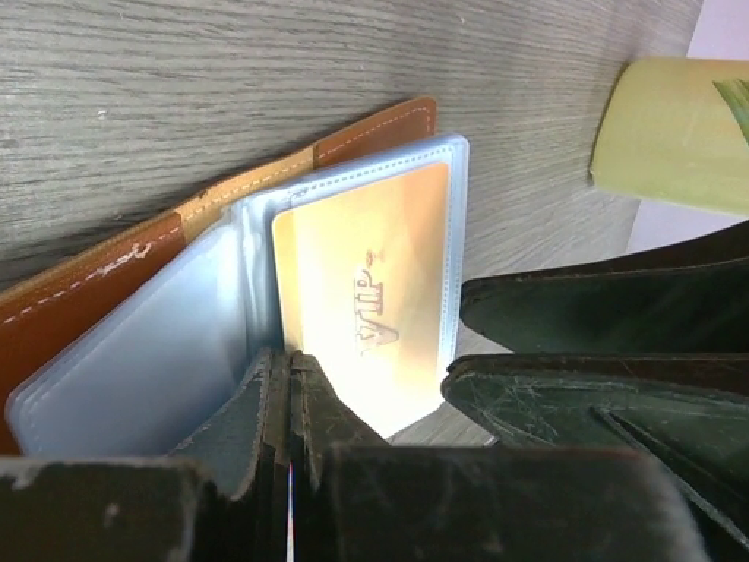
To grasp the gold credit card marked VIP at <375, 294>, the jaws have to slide right.
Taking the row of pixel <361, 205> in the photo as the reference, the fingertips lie below it.
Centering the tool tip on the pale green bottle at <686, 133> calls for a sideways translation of 21.9 cm right.
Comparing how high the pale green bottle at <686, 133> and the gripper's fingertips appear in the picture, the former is higher.
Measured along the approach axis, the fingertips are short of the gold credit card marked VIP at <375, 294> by 1.7 cm.
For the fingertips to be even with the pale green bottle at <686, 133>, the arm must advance 18.6 cm.
